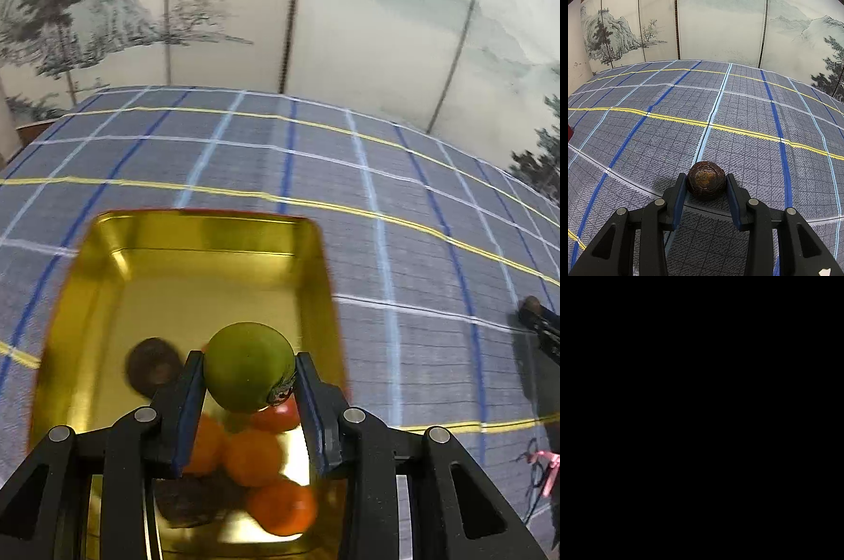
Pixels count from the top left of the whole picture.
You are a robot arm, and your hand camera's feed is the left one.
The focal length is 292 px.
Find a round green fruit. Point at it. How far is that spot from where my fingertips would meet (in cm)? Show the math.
Where the fingertips would meet: pixel (246, 358), depth ≈ 13.1 cm
Round green fruit: pixel (247, 372), depth ≈ 10.0 cm
Ahead = object depth − fingertip depth = 10.0 − 13.1 = -3.1 cm
Right of the fingertips ≈ 0.0 cm
Down from the fingertips ≈ -0.3 cm
Total distance = √(ahead² + right² + down²) = √((-3.1)² + 0.0² + (-0.3)²) = 3.1 cm
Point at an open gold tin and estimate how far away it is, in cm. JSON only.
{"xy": [181, 266], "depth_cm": 23.9}
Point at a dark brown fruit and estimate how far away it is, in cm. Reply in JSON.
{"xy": [152, 366], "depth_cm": 16.5}
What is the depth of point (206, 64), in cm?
79.1
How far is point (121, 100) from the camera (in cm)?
45.6
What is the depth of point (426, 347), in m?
0.211
